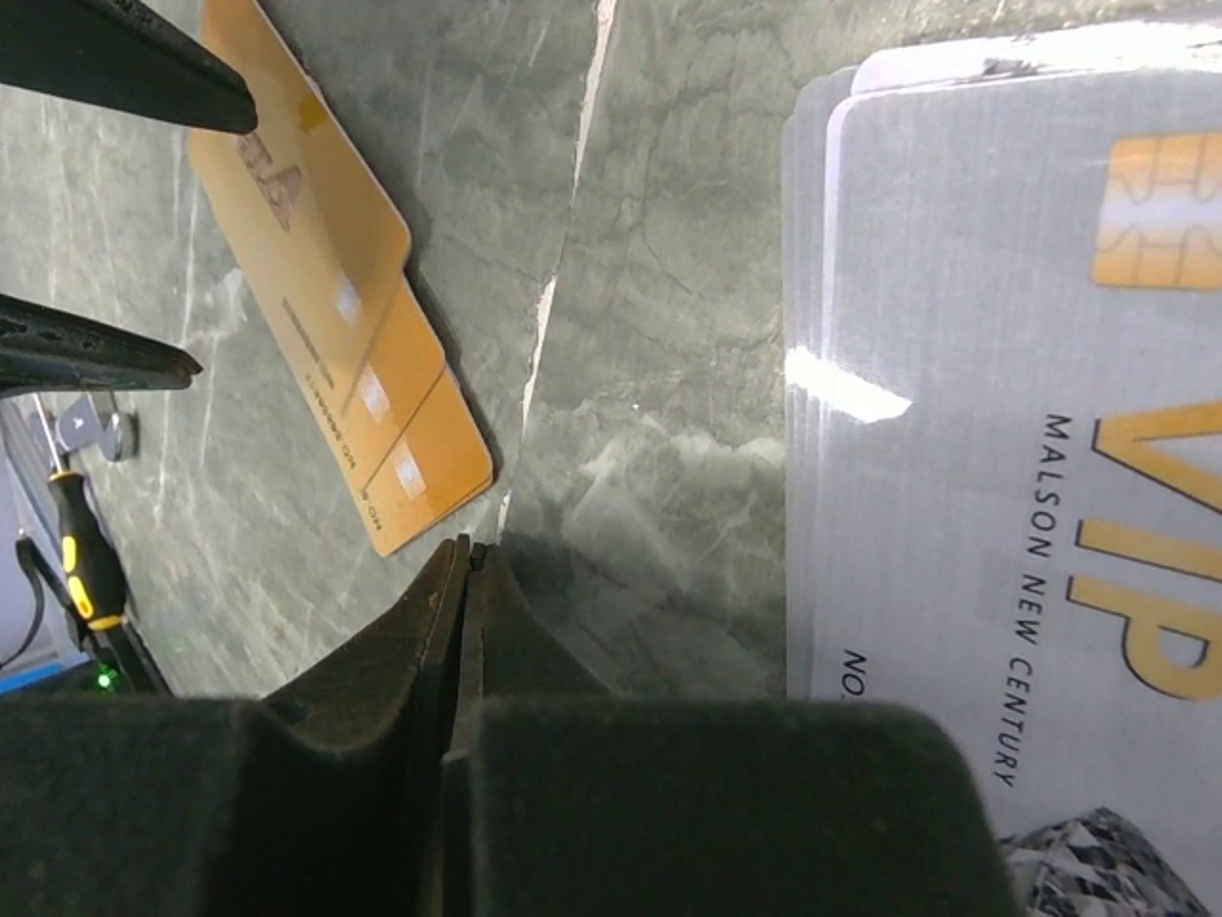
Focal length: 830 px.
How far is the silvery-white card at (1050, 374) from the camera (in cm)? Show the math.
Actual size ≈ 6.8 cm
Opposite edges: (1050, 79), (1050, 822)
Apparent size = 822 - 79 = 743 px
Depth = focal length × actual size / apparent size = 830 × 6.8 / 743 = 7.6 cm
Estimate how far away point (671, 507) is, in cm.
11.5
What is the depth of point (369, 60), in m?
0.143
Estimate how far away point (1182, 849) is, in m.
0.072
